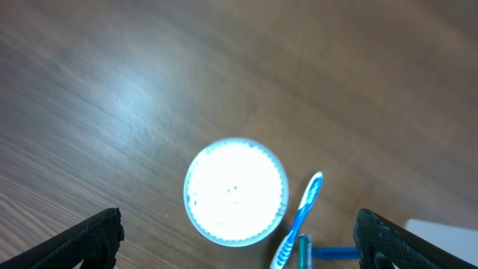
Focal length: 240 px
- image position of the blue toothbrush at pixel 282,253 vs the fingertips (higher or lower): lower
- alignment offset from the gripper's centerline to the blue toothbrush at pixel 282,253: right 4.4 cm, down 14.5 cm
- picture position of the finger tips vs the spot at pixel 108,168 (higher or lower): lower
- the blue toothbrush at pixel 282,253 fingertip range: 18.1 cm
